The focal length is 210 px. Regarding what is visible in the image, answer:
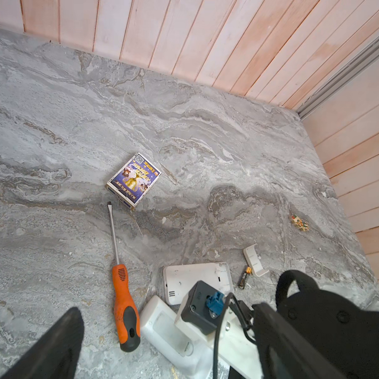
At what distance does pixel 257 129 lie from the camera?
0.66m

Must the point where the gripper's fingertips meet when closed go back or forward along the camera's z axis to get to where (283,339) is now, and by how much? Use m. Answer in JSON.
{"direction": "back", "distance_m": 0.018}

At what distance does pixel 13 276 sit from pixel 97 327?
12.4 centimetres

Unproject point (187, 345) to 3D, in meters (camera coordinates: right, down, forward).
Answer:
(-0.005, 0.206, 0.296)

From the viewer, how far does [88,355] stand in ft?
0.82

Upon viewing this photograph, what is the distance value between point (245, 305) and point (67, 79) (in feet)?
1.56

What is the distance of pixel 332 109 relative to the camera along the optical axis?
0.81 meters

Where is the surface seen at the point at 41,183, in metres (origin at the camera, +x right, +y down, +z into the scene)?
(-0.226, -0.008, 0.303)

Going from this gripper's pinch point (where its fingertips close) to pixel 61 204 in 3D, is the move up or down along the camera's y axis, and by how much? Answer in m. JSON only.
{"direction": "up", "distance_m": 0.032}

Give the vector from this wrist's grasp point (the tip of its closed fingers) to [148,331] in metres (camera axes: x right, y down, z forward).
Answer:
(-0.045, 0.126, 0.186)

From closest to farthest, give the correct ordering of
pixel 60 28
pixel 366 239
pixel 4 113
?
pixel 4 113 → pixel 60 28 → pixel 366 239

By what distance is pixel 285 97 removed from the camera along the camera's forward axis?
0.82m

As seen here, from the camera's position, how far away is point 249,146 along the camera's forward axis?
60.7 cm

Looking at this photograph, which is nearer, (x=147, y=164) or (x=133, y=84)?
(x=147, y=164)

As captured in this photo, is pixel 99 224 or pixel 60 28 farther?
pixel 60 28

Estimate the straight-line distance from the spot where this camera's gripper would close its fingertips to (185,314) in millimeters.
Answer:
120

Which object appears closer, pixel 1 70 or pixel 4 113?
pixel 4 113

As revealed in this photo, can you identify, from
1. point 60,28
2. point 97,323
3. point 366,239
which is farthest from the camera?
point 366,239

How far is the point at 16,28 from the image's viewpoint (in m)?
0.42

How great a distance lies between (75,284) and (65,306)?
0.086ft

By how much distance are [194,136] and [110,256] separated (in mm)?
322

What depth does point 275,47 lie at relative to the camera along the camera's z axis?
2.088 feet

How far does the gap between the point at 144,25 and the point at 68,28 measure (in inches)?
6.53

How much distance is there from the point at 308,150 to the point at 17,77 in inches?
32.21

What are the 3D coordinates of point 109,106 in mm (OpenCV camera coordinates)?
(-167, -160, 427)

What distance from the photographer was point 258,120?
2.249 feet

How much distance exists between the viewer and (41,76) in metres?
0.38
